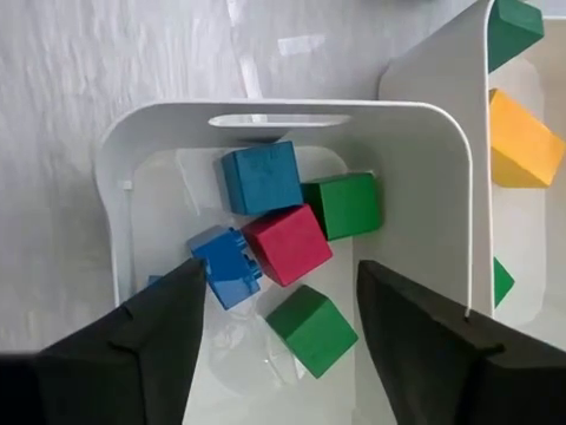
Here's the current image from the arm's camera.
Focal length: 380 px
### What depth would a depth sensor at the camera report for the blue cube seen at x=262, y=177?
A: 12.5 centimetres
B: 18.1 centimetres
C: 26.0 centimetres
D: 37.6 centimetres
B

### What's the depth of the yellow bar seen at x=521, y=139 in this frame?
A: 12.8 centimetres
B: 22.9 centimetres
B

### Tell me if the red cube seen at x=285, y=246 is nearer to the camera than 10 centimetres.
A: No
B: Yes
A

